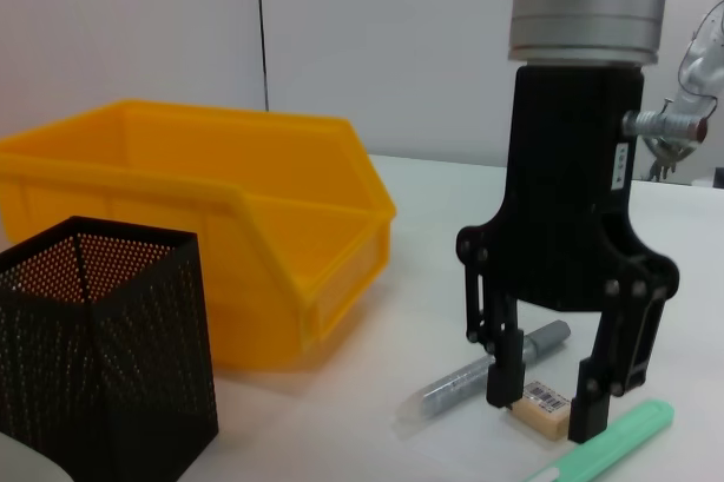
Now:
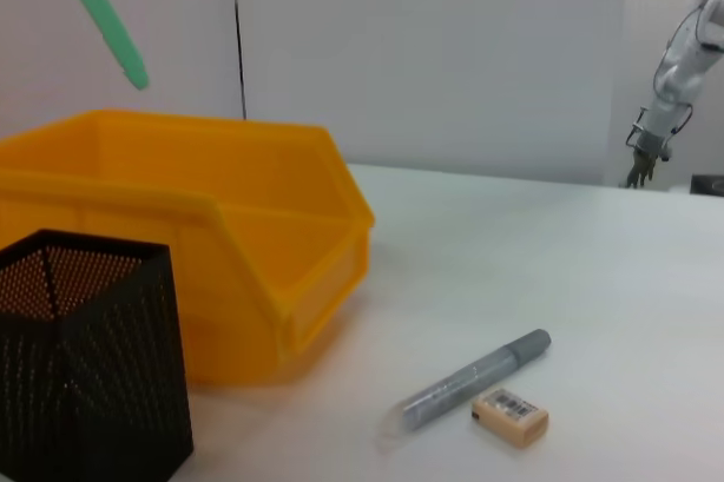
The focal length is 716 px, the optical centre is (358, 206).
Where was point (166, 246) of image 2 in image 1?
[194, 235]
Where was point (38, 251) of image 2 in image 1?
[69, 237]
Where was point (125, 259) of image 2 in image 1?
[154, 246]
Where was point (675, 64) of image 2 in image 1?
[700, 56]
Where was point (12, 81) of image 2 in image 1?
[42, 72]
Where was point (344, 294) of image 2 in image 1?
[365, 283]
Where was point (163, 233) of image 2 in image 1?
[190, 222]
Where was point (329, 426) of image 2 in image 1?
[350, 411]
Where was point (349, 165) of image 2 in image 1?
[371, 157]
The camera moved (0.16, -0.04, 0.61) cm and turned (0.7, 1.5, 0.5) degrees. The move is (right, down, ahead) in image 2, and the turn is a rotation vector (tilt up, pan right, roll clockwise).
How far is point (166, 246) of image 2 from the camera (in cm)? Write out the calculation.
Same point in image 1: (194, 235)
Lens distortion: small
With the camera's turn undone = (194, 235) rotated by (-0.7, -1.5, -0.5) degrees = (174, 246)
Disparity in x = 174 - 166 = 8 px, too small to triangulate
Depth by eye: about 32.2 cm
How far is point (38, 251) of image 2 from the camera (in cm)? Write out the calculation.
Same point in image 1: (69, 237)
Lens distortion: small
With the camera's turn undone = (69, 237) rotated by (-0.7, -1.5, -0.5) degrees = (47, 249)
Disparity in x = 47 - 38 = 9 px, too small to triangulate
Depth by eye: about 34.4 cm
